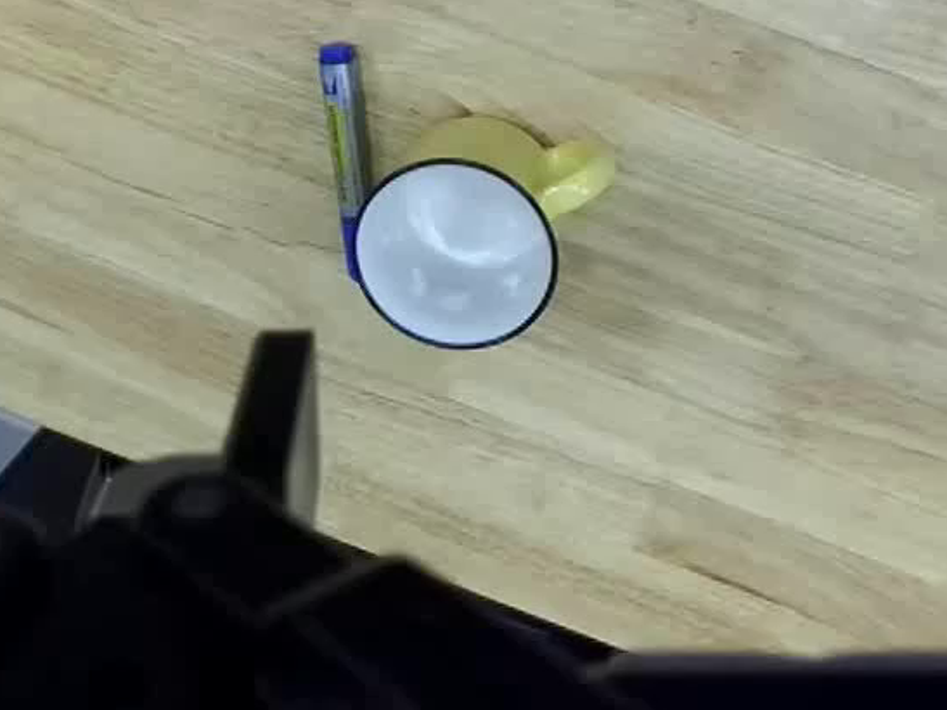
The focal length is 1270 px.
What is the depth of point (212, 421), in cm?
74.9
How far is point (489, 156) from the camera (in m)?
0.583
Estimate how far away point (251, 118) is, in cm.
66.7
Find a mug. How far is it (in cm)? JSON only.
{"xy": [456, 246], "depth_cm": 59.0}
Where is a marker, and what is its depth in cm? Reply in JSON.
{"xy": [340, 59], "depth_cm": 63.0}
